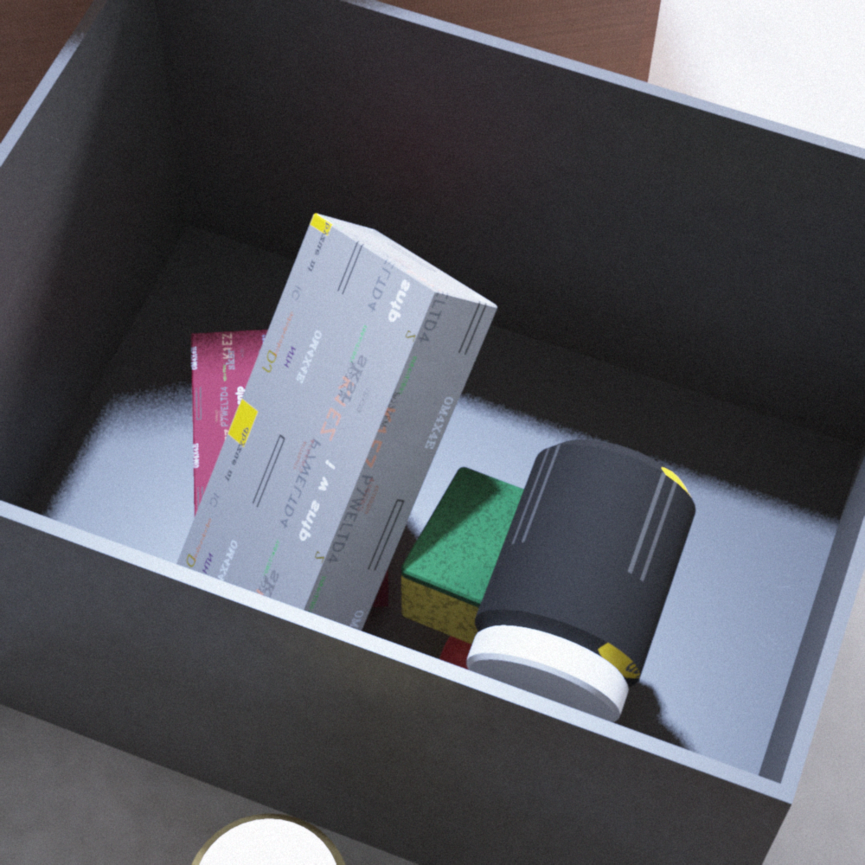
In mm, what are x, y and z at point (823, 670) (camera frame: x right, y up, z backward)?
(144, -88, -720)

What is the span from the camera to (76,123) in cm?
89.7

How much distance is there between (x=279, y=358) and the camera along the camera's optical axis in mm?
876

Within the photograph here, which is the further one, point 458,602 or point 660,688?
point 660,688

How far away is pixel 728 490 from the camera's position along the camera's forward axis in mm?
1008

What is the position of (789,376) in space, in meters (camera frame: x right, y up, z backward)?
(0.182, 0.028, -0.996)

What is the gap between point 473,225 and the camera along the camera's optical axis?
3.251 feet

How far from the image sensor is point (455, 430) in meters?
1.024

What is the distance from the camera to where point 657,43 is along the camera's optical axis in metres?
1.169

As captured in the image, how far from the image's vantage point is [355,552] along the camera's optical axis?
33.19 inches

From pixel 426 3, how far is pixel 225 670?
0.379 meters

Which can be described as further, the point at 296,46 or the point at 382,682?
the point at 296,46

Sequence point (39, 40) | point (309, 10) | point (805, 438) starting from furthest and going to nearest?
point (805, 438)
point (39, 40)
point (309, 10)

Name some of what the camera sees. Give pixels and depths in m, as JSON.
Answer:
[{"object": "jar", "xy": [583, 576], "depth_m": 0.785}]

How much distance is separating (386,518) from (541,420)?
0.203 meters

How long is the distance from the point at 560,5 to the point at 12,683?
44.0 centimetres

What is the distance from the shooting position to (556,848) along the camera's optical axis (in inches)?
32.28

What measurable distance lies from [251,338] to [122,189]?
3.96 inches
